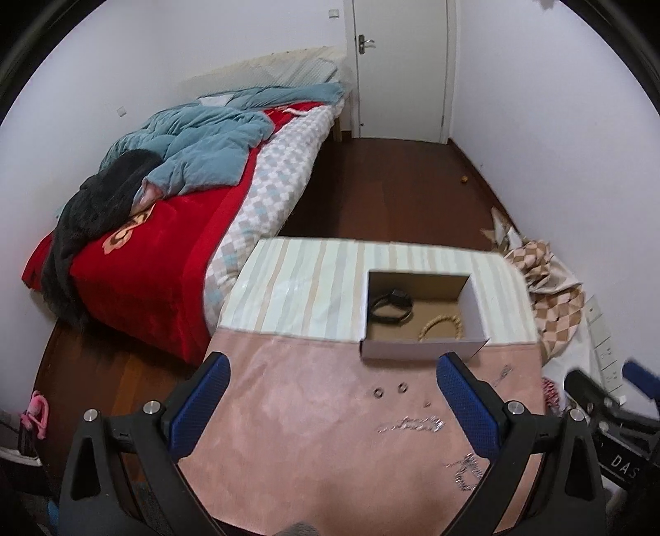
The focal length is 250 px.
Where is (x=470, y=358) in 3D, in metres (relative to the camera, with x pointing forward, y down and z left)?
(0.344, 0.126, -0.220)

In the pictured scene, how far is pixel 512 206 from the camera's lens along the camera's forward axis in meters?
1.115

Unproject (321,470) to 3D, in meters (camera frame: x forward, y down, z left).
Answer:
(0.261, 0.249, 0.013)

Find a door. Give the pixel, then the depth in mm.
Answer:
(402,70), 1524 mm

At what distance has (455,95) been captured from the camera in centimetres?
158.4

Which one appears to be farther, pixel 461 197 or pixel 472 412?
pixel 461 197

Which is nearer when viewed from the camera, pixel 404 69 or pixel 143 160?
pixel 143 160

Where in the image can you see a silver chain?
(413, 425)

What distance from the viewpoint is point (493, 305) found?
0.401 meters

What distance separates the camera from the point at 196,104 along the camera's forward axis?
53.35 inches

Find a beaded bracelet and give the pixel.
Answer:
(441, 326)

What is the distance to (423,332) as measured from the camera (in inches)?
14.89

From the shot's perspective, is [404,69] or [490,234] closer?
[490,234]

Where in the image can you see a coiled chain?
(466,478)

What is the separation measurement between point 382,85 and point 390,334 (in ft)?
7.224

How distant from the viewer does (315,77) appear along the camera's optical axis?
1550 mm

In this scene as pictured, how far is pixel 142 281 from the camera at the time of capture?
45.2cm

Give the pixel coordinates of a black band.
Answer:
(390,309)

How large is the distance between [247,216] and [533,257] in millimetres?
886

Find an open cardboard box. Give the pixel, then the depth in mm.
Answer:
(421,347), 315 mm

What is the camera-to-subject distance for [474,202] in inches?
53.93

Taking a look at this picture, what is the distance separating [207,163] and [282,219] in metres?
0.304

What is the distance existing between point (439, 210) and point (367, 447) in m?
1.336
